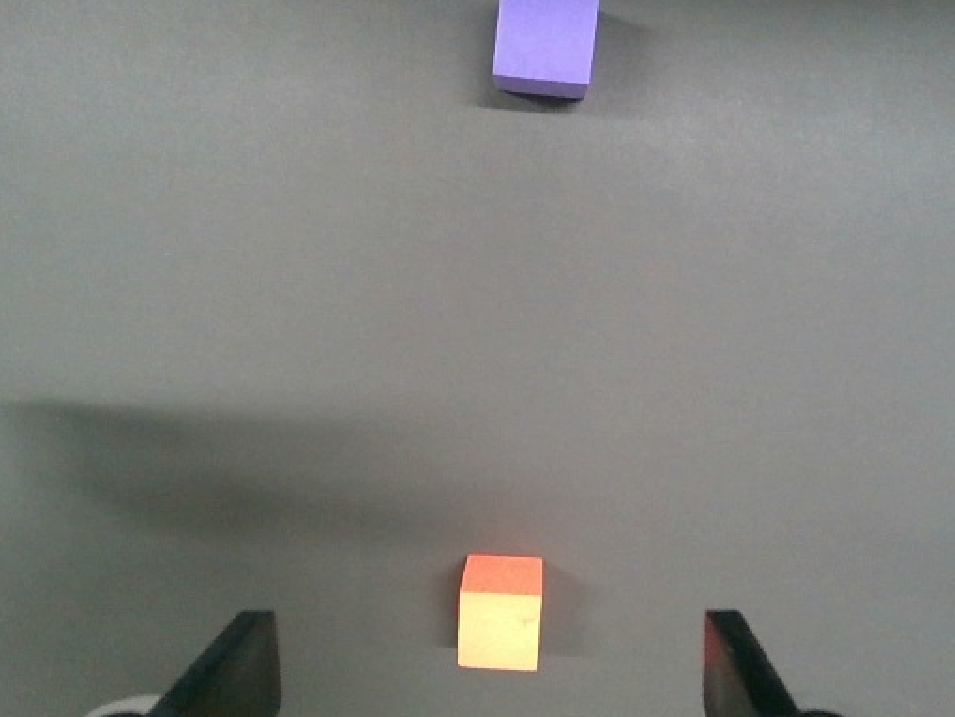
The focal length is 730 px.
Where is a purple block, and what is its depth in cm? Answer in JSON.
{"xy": [546, 12], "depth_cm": 45.1}
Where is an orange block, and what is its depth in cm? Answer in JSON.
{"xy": [501, 584], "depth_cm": 54.4}
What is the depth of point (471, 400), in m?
0.558
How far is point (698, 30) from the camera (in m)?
0.499
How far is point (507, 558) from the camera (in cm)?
58.2
